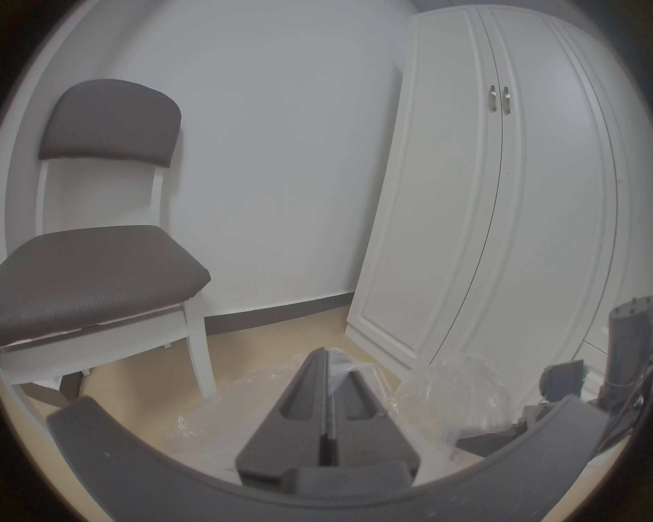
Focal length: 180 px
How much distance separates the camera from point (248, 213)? about 56.3 centimeters
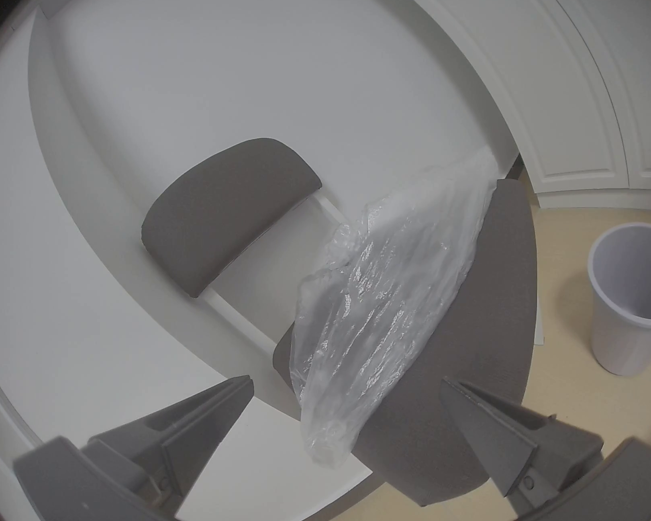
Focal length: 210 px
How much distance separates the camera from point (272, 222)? about 42.3 centimeters
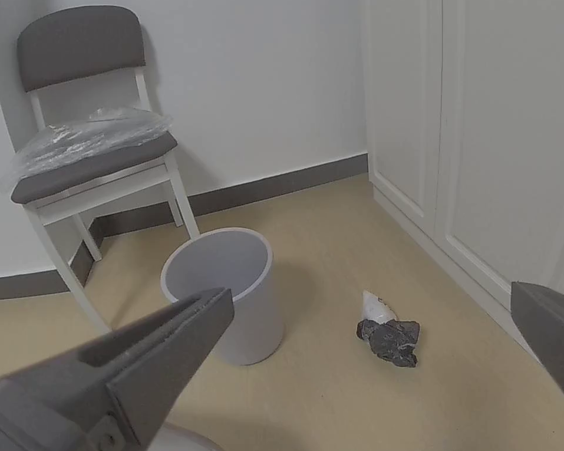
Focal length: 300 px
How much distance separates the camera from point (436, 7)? about 43.5 centimeters
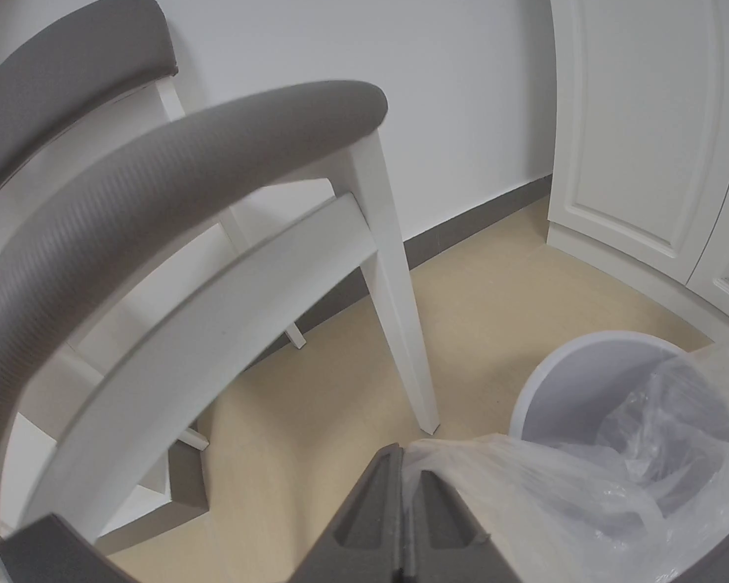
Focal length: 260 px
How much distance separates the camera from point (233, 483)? about 38.5 centimeters
